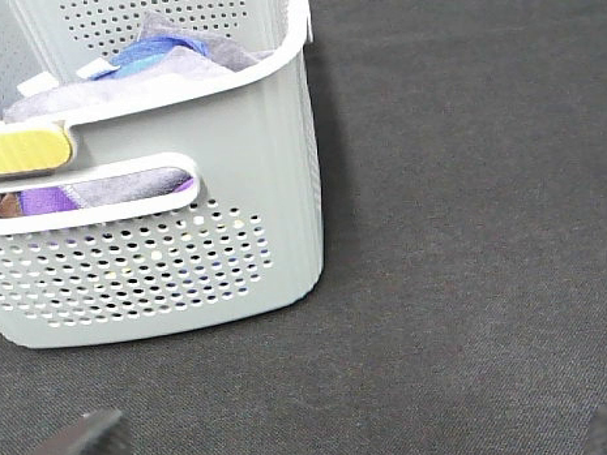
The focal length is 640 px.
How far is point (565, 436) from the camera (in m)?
0.367
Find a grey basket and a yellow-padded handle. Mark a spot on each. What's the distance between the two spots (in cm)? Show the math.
Grey basket: pixel (140, 248), depth ≈ 35.5 cm
Yellow-padded handle: pixel (9, 150), depth ≈ 28.6 cm
Difference in the image plane ≈ 5.1 cm
Depth difference = 35.5 − 28.6 = 6.9 cm
Total distance = √(difference in the image plane² + depth difference²) = √(5.1² + 6.9²) = 8.6 cm
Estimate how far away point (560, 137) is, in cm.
53.0
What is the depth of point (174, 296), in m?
0.396
